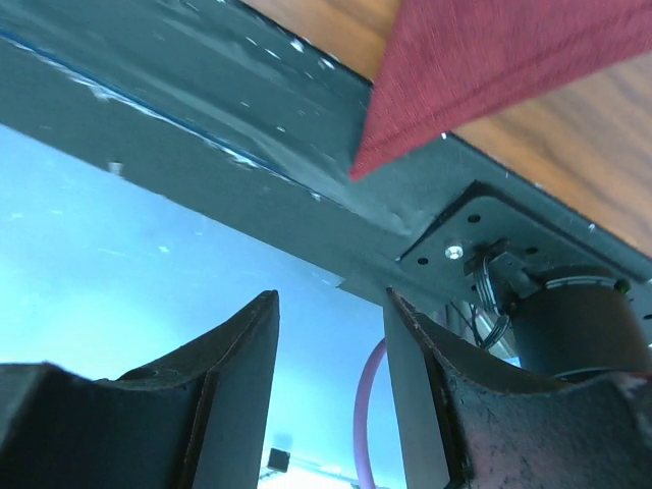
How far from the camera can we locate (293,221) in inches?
8.85

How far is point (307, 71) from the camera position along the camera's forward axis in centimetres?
16.4

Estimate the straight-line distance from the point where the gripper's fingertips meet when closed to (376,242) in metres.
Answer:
0.089

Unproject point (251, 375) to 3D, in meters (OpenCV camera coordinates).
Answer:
(-0.021, 0.031, 0.101)

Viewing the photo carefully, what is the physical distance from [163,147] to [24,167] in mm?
89

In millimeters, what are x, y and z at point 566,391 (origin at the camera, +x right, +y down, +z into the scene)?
(23, 14, 39)

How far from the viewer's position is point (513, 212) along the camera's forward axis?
0.643 ft

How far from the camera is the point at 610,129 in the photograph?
6.66 inches

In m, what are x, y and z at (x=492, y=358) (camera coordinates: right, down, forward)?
(0.034, 0.023, 0.085)

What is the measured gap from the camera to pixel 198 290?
28.9 centimetres

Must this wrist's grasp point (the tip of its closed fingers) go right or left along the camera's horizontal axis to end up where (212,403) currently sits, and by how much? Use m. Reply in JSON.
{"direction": "left", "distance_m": 0.020}

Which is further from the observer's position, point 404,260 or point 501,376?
point 404,260

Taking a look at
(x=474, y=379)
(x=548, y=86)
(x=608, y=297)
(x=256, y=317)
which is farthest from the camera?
(x=608, y=297)

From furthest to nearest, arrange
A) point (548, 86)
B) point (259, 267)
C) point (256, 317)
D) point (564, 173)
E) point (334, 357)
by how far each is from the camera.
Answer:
point (334, 357) > point (259, 267) > point (564, 173) > point (548, 86) > point (256, 317)

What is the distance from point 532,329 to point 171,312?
0.254m

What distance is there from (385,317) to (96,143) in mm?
168

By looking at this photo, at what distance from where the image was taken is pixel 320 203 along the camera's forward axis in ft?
0.698

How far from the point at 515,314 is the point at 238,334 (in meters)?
0.181

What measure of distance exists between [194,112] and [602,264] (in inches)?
8.95

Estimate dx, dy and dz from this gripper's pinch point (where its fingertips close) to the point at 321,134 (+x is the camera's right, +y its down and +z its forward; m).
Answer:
(-0.004, -0.071, 0.035)

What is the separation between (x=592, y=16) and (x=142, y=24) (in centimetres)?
16.7

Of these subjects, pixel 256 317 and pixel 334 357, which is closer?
pixel 256 317

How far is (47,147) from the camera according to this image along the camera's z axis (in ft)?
0.673

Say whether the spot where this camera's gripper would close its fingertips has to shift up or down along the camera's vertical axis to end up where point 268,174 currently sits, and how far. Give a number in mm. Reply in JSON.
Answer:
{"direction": "up", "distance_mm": 56}

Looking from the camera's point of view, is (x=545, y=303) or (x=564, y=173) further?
(x=545, y=303)

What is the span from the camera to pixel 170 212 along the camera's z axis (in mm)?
231

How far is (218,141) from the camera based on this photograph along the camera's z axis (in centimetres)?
19.2
